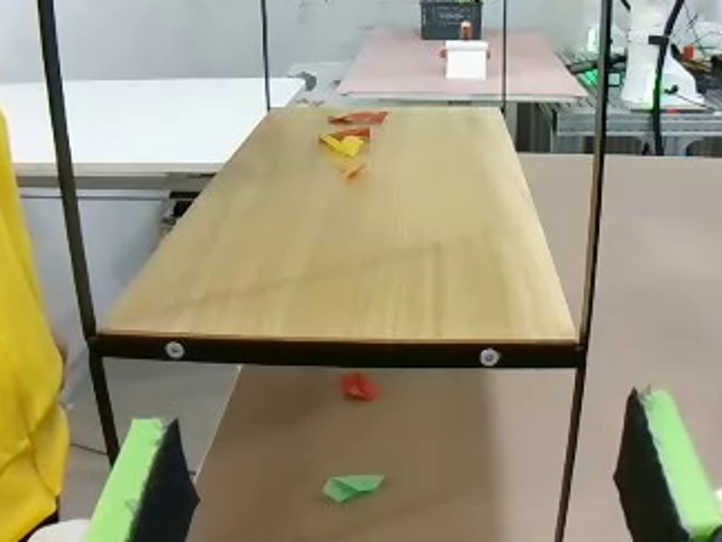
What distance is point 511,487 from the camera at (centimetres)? About 47 cm.
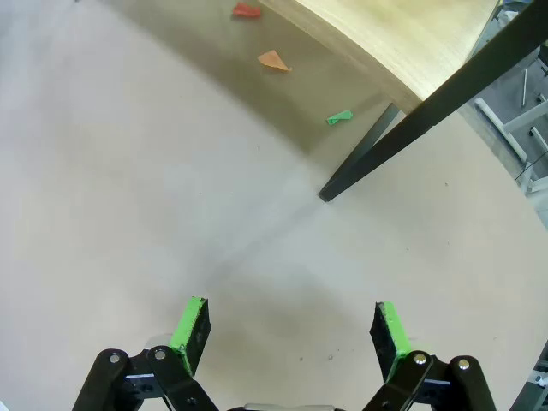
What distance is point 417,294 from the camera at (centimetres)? About 24 cm.
